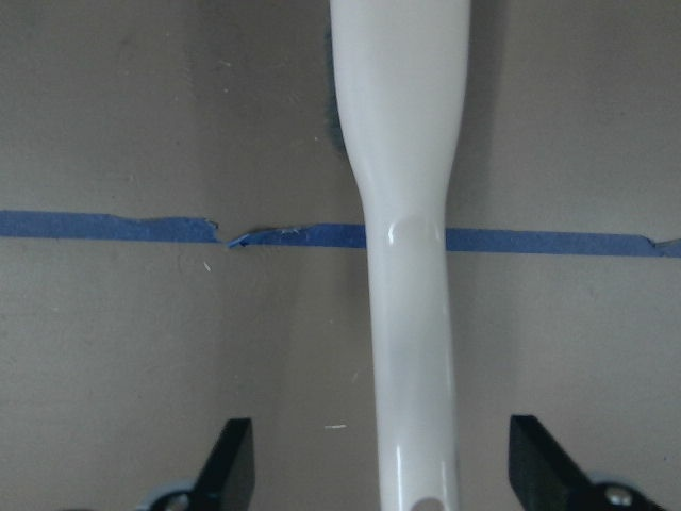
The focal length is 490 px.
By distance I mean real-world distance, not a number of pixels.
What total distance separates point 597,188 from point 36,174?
22.1 centimetres

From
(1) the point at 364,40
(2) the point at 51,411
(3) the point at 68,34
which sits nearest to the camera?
(1) the point at 364,40

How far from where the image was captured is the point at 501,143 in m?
0.198

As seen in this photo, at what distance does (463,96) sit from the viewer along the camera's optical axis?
143mm

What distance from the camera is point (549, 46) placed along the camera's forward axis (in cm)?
18.9

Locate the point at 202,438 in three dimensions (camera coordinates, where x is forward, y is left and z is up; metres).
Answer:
(0.218, 0.064, -0.082)

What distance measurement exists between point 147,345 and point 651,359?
234 millimetres

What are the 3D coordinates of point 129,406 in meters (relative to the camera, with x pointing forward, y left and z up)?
(0.208, 0.092, -0.065)

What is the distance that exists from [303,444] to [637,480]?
7.15 inches

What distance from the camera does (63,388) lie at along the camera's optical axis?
0.663 ft

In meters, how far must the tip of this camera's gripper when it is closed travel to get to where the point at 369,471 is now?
0.088

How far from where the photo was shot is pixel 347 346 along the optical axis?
215 mm

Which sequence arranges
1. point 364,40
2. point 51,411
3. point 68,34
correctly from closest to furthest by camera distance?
point 364,40 → point 68,34 → point 51,411

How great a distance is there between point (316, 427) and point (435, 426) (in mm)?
99

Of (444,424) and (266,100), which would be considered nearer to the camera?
(444,424)

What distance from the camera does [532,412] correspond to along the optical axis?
0.238 m

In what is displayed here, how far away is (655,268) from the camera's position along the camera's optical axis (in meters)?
0.225

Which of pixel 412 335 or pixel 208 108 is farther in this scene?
pixel 208 108

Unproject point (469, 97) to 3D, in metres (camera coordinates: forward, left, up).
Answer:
(0.191, -0.048, 0.060)

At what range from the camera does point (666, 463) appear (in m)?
0.260

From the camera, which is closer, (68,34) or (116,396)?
(68,34)

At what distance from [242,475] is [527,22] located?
0.183 m

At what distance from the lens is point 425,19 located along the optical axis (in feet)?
0.426

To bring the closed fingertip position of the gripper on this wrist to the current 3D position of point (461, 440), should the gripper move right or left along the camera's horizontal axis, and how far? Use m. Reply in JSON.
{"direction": "right", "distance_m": 0.044}

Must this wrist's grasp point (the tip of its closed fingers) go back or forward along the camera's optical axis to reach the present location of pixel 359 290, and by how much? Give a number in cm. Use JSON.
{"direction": "forward", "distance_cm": 4.8}

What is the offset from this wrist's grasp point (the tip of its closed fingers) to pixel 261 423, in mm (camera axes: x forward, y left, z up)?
(60, 49, -16)

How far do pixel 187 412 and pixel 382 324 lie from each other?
0.397 feet
